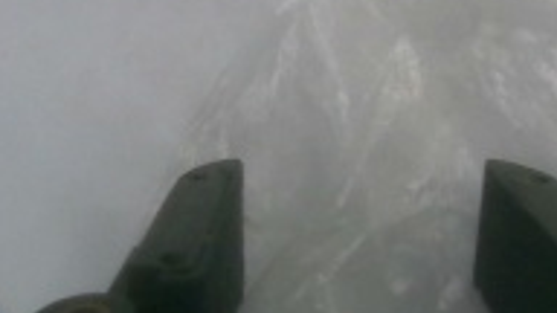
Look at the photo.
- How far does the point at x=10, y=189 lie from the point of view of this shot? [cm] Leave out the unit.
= 13.5
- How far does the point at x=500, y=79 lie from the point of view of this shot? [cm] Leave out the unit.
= 12.1
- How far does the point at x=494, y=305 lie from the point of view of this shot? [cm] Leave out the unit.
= 9.0
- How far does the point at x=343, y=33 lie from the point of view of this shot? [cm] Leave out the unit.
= 12.8
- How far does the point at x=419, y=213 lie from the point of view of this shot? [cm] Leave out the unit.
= 10.2
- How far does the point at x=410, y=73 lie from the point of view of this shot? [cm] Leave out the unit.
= 12.5
